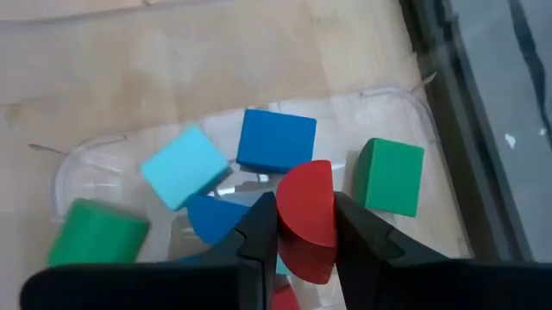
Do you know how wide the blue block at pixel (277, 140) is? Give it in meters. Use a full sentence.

The width of the blue block at pixel (277, 140) is 0.037 m.

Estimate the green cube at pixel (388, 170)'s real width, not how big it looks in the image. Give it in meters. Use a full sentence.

From the image, the width of the green cube at pixel (388, 170) is estimated at 0.035 m.

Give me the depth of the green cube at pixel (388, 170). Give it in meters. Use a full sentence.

From the viewpoint of this photo, the green cube at pixel (388, 170) is 0.148 m away.

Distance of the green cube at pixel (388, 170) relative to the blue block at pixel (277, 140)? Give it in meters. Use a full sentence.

The real-world distance between the blue block at pixel (277, 140) and the green cube at pixel (388, 170) is approximately 0.061 m.

